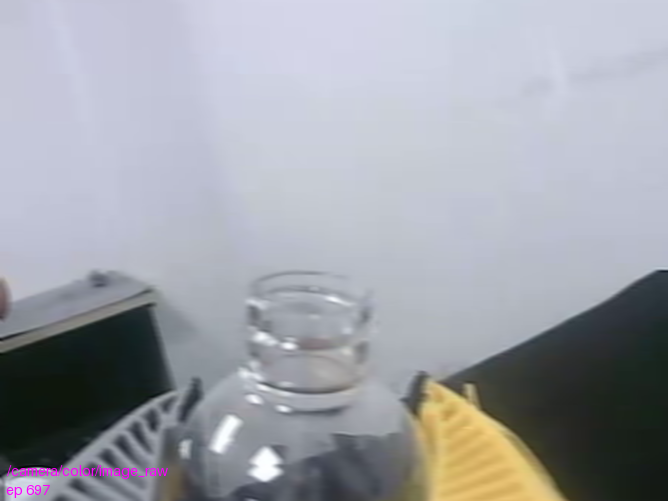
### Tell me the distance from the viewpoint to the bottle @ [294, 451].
Around 0.11 m.

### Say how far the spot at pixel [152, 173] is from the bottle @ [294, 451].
About 1.36 m, straight-line.

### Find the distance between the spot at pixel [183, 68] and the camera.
Its depth is about 1.26 m.

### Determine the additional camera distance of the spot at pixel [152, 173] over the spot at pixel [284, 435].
1.29 m farther.

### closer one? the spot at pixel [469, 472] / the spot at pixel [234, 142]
Going with the spot at pixel [469, 472].

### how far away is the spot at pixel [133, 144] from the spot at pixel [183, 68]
Best guess: 0.21 m.

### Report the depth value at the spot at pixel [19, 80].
Close to 1.34 m.

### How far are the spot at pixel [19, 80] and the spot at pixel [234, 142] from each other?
Close to 0.48 m.

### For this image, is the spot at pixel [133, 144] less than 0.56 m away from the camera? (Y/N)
N

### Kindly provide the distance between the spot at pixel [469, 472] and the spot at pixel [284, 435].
Close to 0.03 m.

